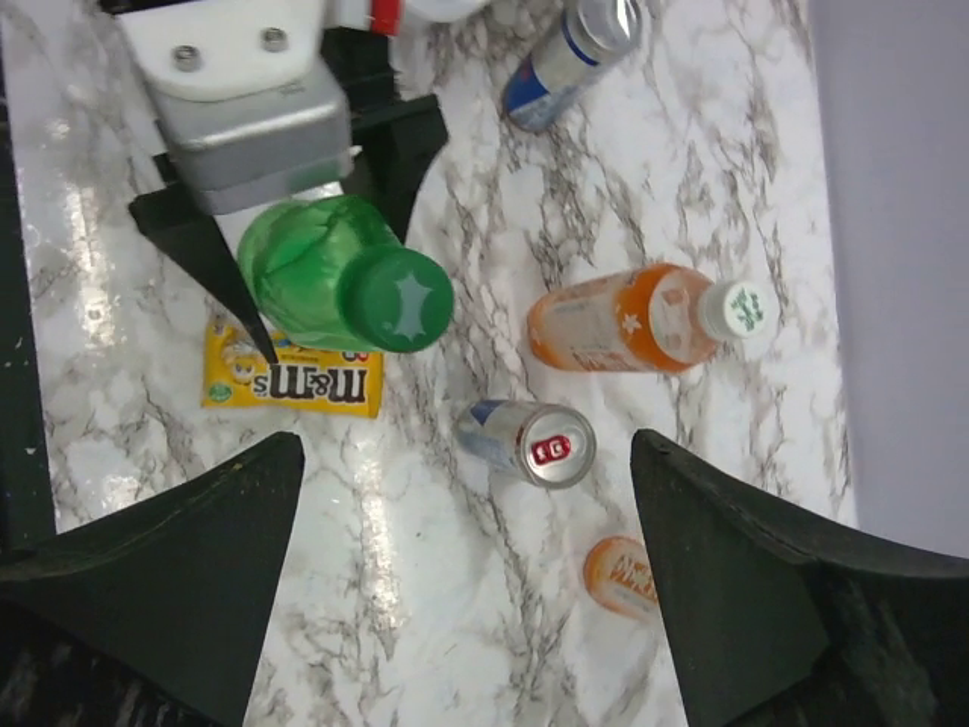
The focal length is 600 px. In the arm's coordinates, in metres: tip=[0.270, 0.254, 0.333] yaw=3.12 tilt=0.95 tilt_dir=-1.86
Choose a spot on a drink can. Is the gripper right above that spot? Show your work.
Drink can: pixel (542, 443)
Spot straight below the gripper: (336, 408)
Gap right in the image ≈ 0.109 m
Gap up in the image ≈ -0.020 m
Image right, in the arm's axes = (cos(yaw), sin(yaw)) = (cos(3.12), sin(3.12)) = (-1.000, 0.022)
Image up, in the arm's axes = (-sin(yaw), cos(yaw)) = (-0.022, -1.000)
Move = gap right · image right + gap up · image up = 0.109 · (-1.000, 0.022) + (-0.020) · (-0.022, -1.000) = (-0.109, 0.022) m
New position = tip + move = (0.270, 0.254) + (-0.109, 0.022) = (0.161, 0.276) m
Length of the move = √((-0.109)² + 0.022²) = 0.111 m
Lined up (within 0.02 m)? 0.111 ≥ 0.02, so no
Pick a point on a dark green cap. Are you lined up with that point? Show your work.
Dark green cap: pixel (398, 296)
Spot straight below the gripper: (336, 408)
Gap right in the image ≈ -0.012 m (as if seen from straight overhead; perspective puts the point's pixel right of the landing spot)
Gap up in the image ≈ 0.041 m
Image right, in the arm's axes = (cos(yaw), sin(yaw)) = (cos(3.12), sin(3.12)) = (-1.000, 0.022)
Image up, in the arm's axes = (-sin(yaw), cos(yaw)) = (-0.022, -1.000)
Move = gap right · image right + gap up · image up = -0.012 · (-1.000, 0.022) + 0.041 · (-0.022, -1.000) = (0.011, -0.041) m
New position = tip + move = (0.270, 0.254) + (0.011, -0.041) = (0.281, 0.213) m
Length of the move = √(0.011² + (-0.041)²) = 0.042 m
Lined up (within 0.02 m)? 0.042 ≥ 0.02, so no
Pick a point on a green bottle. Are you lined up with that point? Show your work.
Green bottle: pixel (324, 265)
Spot straight below the gripper: (336, 408)
Gap right in the image ≈ -0.029 m
Gap up in the image ≈ 0.055 m
Image right, in the arm's axes = (cos(yaw), sin(yaw)) = (cos(3.12), sin(3.12)) = (-1.000, 0.022)
Image up, in the arm's axes = (-sin(yaw), cos(yaw)) = (-0.022, -1.000)
Move = gap right · image right + gap up · image up = -0.029 · (-1.000, 0.022) + 0.055 · (-0.022, -1.000) = (0.028, -0.056) m
New position = tip + move = (0.270, 0.254) + (0.028, -0.056) = (0.298, 0.198) m
Length of the move = √(0.028² + (-0.056)²) = 0.063 m
Lined up (within 0.02 m)? 0.063 ≥ 0.02, so no
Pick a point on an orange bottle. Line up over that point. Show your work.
Orange bottle: pixel (660, 317)
Spot straight below the gripper: (336, 408)
Gap right in the image ≈ 0.159 m
Gap up in the image ≈ 0.052 m
Image right, in the arm's axes = (cos(yaw), sin(yaw)) = (cos(3.12), sin(3.12)) = (-1.000, 0.022)
Image up, in the arm's axes = (-sin(yaw), cos(yaw)) = (-0.022, -1.000)
Move = gap right · image right + gap up · image up = 0.159 · (-1.000, 0.022) + 0.052 · (-0.022, -1.000) = (-0.160, -0.049) m
New position = tip + move = (0.270, 0.254) + (-0.160, -0.049) = (0.110, 0.205) m
Length of the move = √((-0.160)² + (-0.049)²) = 0.167 m
Lined up before moving (within 0.02 m)? 0.167 ≥ 0.02, so no
